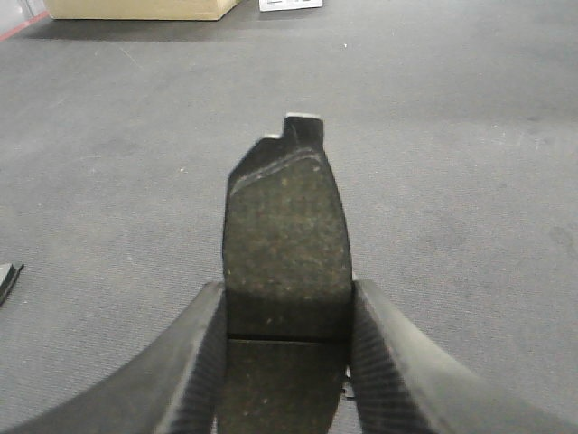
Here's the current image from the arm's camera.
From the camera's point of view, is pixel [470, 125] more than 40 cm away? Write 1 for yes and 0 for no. 1
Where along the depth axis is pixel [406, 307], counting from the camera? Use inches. Roughly 14.8 in.
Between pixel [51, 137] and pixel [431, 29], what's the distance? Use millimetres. Roughly 676 mm.
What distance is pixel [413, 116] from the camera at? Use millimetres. Roughly 608 mm.
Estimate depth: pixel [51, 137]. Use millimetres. Roughly 659 mm.
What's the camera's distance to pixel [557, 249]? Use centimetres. Roughly 40.7 cm.
